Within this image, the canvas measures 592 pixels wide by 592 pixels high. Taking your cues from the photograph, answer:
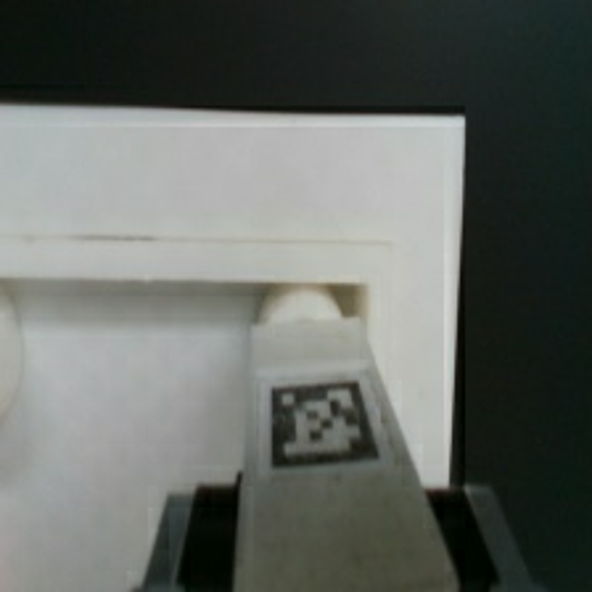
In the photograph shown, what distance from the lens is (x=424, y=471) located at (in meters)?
0.129

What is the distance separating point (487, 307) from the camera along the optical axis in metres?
0.154

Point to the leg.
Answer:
[323,397]

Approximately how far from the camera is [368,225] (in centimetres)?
11.9

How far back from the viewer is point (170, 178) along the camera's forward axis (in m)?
0.115

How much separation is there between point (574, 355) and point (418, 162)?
8.7 cm

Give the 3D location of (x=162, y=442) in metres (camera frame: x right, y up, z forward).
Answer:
(-0.051, -0.031, 0.154)

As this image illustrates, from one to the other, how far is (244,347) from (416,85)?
0.258 feet

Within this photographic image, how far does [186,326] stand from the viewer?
0.149 m

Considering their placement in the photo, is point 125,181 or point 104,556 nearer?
point 125,181

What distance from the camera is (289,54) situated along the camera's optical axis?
140mm

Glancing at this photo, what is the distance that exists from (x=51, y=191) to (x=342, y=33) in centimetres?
9.2

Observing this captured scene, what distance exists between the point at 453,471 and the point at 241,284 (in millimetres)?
90

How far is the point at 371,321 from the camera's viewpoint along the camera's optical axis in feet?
0.401

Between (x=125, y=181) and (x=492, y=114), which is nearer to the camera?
(x=125, y=181)

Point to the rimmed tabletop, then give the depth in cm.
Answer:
[239, 186], 11.6 cm

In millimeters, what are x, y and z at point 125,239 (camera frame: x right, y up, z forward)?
(-49, 8, 117)

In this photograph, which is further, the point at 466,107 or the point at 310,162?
the point at 466,107

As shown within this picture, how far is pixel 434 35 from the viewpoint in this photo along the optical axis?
0.141 metres
